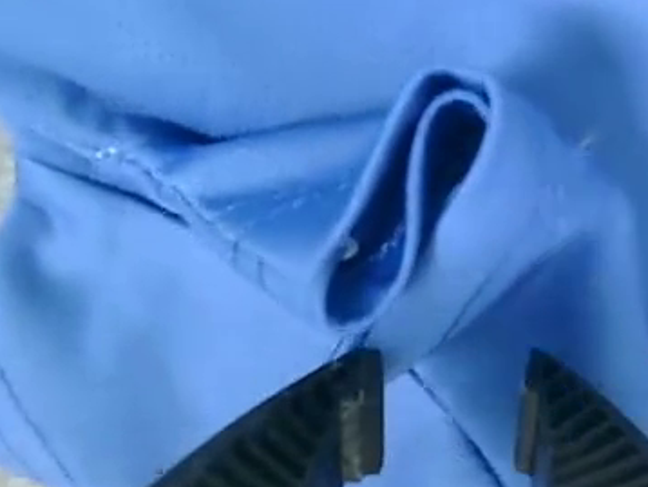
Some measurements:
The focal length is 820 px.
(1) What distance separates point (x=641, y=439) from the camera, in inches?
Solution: 4.1 inches
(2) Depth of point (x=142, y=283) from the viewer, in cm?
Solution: 14.7 centimeters
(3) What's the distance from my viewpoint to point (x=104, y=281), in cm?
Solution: 14.7 centimeters
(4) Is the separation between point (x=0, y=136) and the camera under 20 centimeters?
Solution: yes
